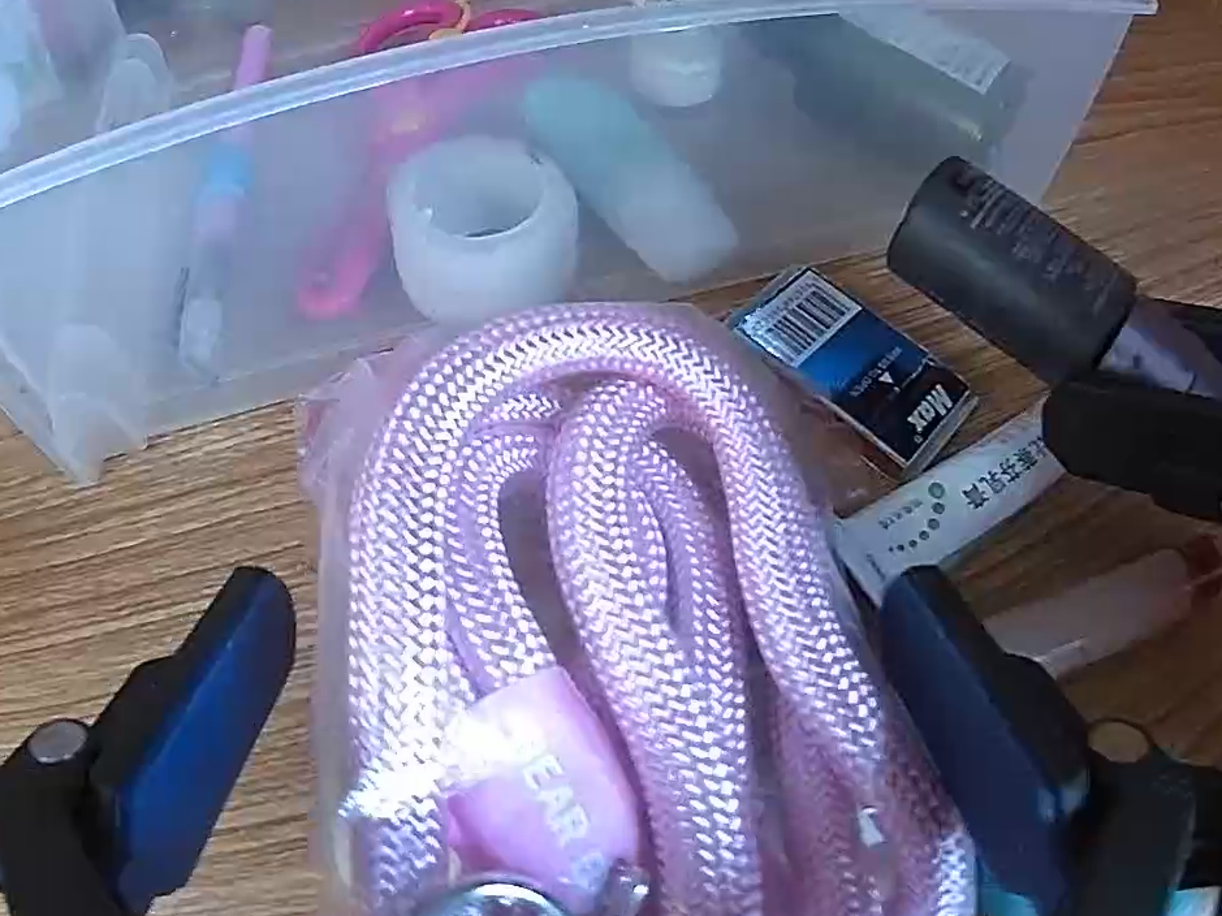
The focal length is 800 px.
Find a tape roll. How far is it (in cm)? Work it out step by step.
Pixel: (483, 214)
Edges: (392, 240), (577, 215)
Size in pixels = √((577 − 392)² + (240 − 215)²) = 187 px
True size ≈ 3.3 cm
Depth = focal length × true size ÷ size in pixels = 800 × 3.3 ÷ 187 = 14.1 cm
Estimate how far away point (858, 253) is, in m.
0.18
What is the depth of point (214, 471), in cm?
15.0
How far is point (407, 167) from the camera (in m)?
0.12
